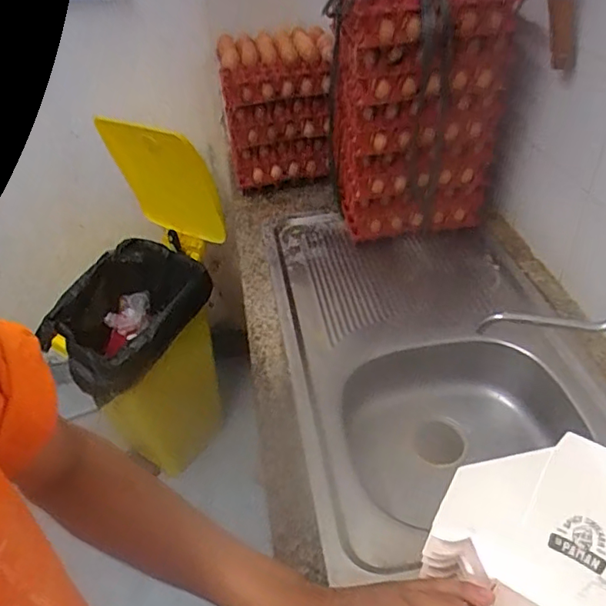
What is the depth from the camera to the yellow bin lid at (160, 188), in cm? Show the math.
Opposite edges: (94, 118), (225, 240)
Physical span parallel to the image plane ~ 48.5 cm
Apparent span = sqrt((225 - 94)**2 + (240 - 118)**2) = 179 px
Focal length ~ 540 px
Distance = focal length * physical span / apparent span = 540 * 48.5 / 179 = 146.3 cm
